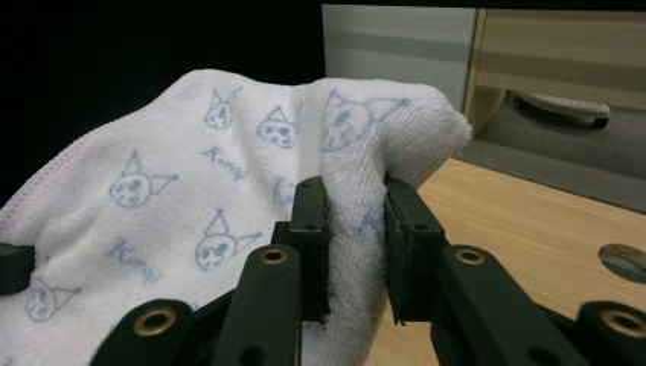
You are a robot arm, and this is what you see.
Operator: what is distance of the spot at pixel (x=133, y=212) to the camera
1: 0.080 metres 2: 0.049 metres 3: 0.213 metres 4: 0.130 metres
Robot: 4
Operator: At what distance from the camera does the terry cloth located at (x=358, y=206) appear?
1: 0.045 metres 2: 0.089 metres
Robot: 2
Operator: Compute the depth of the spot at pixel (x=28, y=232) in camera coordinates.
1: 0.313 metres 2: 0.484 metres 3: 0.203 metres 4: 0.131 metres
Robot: 4
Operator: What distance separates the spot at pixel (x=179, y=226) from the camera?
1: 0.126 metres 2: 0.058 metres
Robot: 1
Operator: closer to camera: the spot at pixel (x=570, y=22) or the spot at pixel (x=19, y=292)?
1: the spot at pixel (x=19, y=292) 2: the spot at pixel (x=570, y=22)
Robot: 1
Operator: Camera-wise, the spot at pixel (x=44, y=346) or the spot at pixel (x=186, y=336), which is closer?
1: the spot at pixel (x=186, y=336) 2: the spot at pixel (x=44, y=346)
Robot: 1
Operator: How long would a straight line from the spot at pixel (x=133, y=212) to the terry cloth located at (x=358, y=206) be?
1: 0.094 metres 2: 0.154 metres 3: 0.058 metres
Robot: 1
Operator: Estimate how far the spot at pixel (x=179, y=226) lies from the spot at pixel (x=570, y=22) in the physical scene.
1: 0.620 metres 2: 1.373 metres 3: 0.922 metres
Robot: 2
